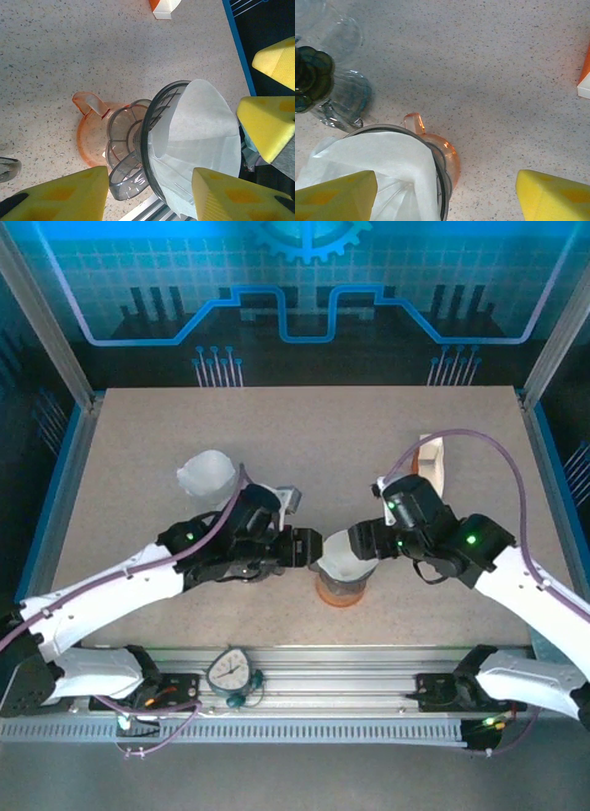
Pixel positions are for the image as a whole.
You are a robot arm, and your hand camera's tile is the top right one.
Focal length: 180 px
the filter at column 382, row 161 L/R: left
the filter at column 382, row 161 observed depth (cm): 13.2
